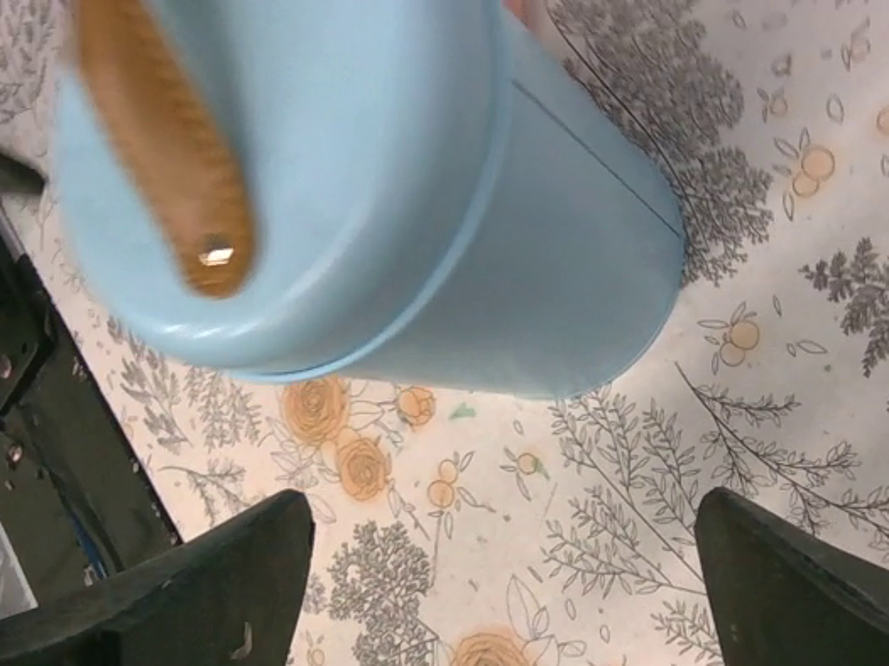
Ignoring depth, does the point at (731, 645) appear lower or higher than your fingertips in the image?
Lower.
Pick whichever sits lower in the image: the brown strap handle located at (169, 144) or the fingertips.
The fingertips.
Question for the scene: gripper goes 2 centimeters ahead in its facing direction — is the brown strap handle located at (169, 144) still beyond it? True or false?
True.
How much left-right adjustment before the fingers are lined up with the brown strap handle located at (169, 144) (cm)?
Left: 6.0 centimeters.
